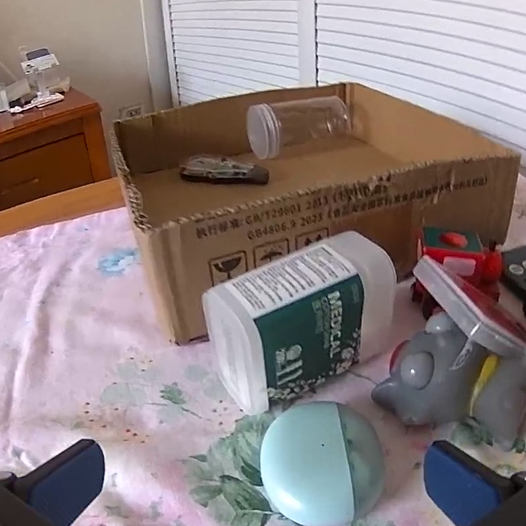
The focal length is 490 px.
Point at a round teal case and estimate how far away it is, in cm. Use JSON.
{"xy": [322, 465], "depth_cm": 18.9}
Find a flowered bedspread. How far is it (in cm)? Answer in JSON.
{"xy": [18, 307], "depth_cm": 31.7}
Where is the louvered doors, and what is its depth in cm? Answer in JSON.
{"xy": [501, 16], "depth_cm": 46.7}
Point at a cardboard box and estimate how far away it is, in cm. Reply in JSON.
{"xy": [316, 201], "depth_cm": 25.0}
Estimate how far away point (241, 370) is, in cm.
21.9
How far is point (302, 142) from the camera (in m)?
0.45
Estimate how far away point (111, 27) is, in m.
1.26
